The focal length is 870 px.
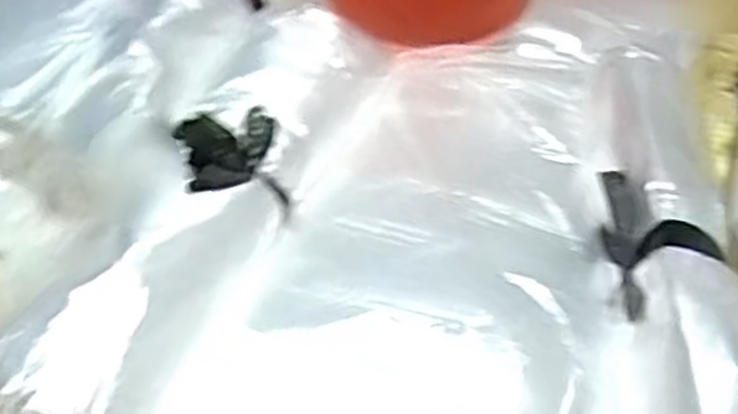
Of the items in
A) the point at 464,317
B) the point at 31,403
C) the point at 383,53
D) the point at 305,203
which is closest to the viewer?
the point at 31,403

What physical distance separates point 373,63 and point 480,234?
0.476 ft

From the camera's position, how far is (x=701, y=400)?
1.343ft

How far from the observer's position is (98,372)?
1.428 ft

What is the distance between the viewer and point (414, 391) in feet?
1.45

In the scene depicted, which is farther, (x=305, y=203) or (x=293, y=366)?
(x=305, y=203)

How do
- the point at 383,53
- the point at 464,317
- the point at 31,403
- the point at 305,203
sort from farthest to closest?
the point at 383,53, the point at 305,203, the point at 464,317, the point at 31,403

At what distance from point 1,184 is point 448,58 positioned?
0.965ft

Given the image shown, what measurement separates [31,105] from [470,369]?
286 mm

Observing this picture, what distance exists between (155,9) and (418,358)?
27.2cm

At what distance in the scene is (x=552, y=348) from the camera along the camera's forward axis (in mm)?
456

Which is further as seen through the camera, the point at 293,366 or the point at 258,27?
the point at 258,27

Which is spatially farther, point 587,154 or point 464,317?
point 587,154

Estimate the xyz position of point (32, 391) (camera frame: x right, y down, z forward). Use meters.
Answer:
(-0.164, 0.090, 0.431)

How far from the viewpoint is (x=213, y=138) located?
0.49 metres

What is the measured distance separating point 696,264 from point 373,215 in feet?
0.61

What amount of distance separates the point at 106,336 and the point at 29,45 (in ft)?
0.64

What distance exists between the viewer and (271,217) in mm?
511

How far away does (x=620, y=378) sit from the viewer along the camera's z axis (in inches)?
18.27

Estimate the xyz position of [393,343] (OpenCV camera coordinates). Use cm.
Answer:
(1.3, 7.3, 46.4)

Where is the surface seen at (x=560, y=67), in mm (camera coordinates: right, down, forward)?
(134, -98, 614)

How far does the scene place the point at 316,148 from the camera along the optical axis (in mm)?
545

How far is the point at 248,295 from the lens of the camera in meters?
0.48
